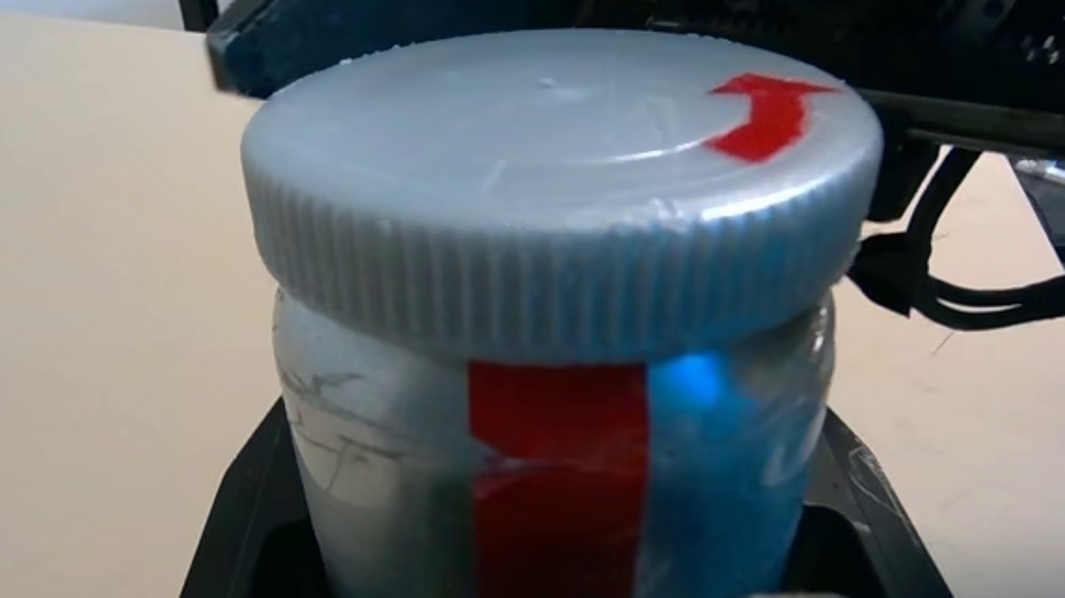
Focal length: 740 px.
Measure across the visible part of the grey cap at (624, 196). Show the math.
Actual size ≈ 5.2 cm
Opposite edges: (250, 196), (870, 196)
Size in the image = 870 − 250 = 620 px
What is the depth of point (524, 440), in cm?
6.1
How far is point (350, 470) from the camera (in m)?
0.069
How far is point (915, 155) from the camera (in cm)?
10.9
